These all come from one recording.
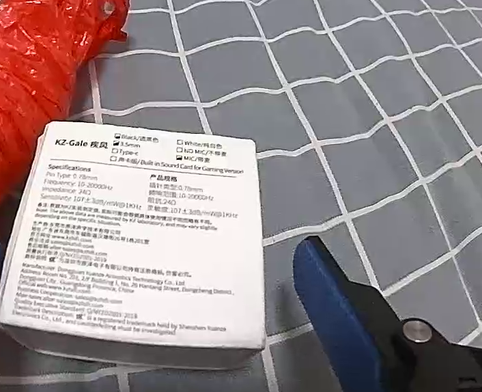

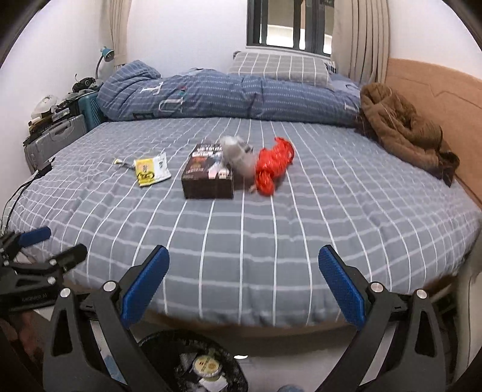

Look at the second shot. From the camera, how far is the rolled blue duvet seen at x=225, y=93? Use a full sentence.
The z-distance from the camera to the rolled blue duvet seen at x=225, y=93 is 0.784 m.

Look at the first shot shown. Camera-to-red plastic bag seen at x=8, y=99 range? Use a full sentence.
The distance between the lens and the red plastic bag seen at x=8, y=99 is 0.118 m.

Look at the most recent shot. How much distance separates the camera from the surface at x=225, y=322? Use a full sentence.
The range from the camera to the surface at x=225, y=322 is 0.201 m.

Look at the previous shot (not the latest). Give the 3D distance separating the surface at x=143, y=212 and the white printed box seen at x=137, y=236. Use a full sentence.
distance from the surface at x=143, y=212 to the white printed box seen at x=137, y=236 is roughly 0.008 m

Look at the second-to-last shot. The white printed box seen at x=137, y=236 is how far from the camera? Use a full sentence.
The z-distance from the camera to the white printed box seen at x=137, y=236 is 0.113 m.

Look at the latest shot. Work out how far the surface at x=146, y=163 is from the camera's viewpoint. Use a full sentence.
The surface at x=146, y=163 sits 0.412 m from the camera.

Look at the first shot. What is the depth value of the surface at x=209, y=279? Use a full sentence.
Looking through the camera, the surface at x=209, y=279 is about 0.112 m away.

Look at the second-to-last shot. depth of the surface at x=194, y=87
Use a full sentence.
The surface at x=194, y=87 lies at roughly 0.200 m from the camera.

